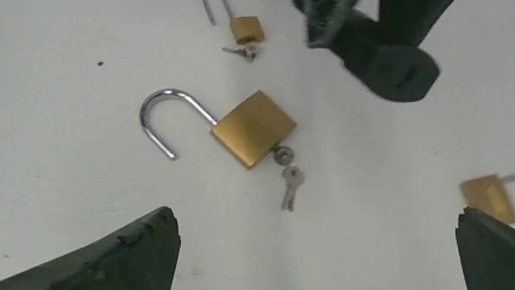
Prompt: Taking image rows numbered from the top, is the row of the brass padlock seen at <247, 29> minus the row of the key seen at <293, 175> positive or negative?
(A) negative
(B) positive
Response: (A)

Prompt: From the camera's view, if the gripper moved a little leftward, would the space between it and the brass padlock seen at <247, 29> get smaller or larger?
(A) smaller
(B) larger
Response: (A)

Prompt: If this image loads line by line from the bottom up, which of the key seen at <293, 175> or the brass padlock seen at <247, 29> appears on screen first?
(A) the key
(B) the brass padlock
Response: (A)

